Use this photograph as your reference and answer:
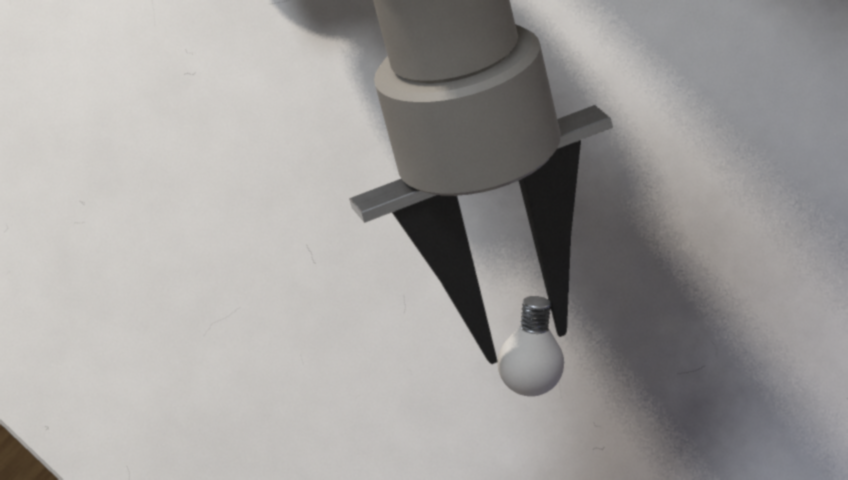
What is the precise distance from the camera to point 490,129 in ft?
3.437

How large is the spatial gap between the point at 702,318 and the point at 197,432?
0.295 m

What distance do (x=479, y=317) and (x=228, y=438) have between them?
0.279 meters

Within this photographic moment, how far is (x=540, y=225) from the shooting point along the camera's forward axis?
1.114 metres

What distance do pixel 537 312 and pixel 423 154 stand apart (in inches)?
4.55

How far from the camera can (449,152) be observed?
1053mm

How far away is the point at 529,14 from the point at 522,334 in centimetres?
32.5

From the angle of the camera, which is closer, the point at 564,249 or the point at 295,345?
the point at 564,249

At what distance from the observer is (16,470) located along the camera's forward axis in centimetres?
211.4

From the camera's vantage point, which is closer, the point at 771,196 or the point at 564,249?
the point at 564,249

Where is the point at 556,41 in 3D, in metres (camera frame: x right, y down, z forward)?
(0.078, -0.117, 1.404)

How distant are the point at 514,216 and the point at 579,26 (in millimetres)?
121

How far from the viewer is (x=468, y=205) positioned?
1383mm

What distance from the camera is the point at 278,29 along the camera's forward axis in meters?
1.404

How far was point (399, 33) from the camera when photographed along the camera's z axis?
3.418 ft

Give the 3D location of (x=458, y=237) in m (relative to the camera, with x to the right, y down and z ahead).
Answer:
(0.016, -0.001, 1.101)

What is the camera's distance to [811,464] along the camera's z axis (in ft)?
4.443

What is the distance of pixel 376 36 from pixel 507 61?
0.360 metres

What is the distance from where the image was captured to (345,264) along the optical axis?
1.376 metres

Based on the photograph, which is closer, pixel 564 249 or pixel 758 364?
pixel 564 249

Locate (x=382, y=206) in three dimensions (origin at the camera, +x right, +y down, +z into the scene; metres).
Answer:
(-0.019, -0.015, 1.077)
